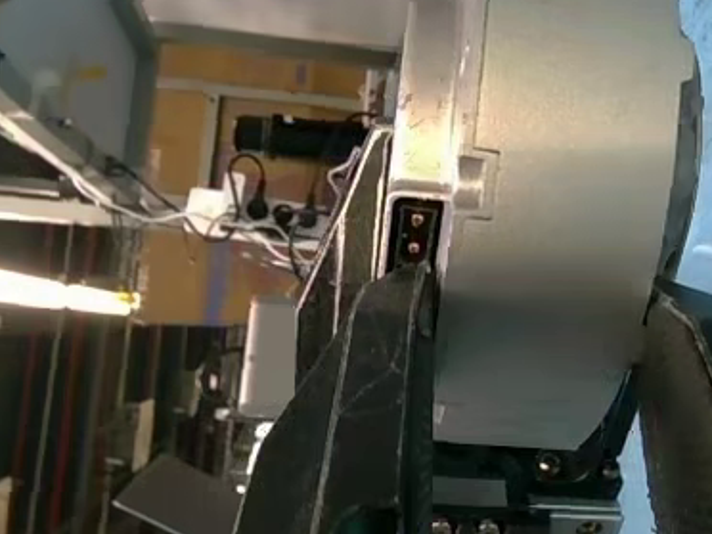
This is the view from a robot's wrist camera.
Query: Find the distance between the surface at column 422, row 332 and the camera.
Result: 3.2 inches
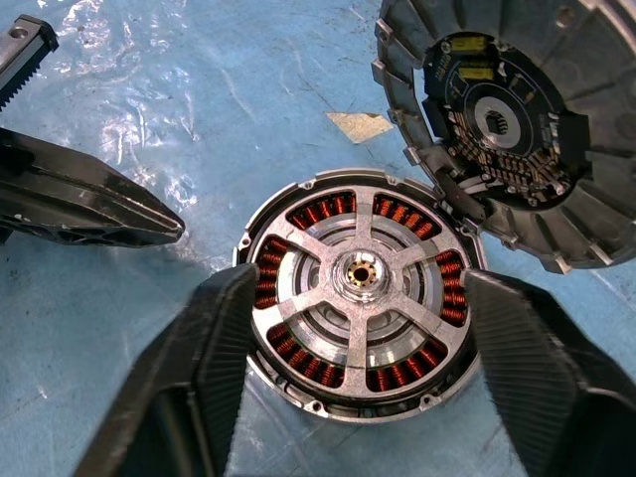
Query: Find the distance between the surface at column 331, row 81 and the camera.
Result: 9.3 inches
